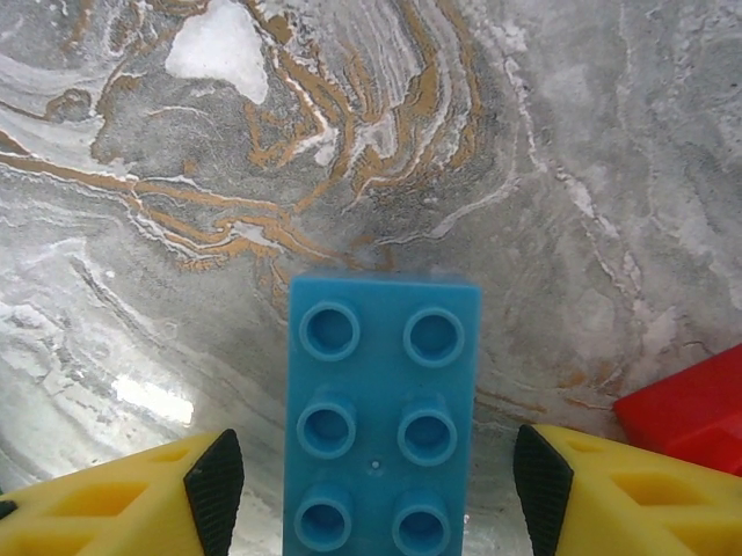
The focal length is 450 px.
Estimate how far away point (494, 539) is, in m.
0.10
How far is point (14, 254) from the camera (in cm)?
9.6
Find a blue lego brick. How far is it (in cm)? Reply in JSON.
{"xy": [379, 402], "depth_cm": 7.5}
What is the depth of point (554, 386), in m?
0.09
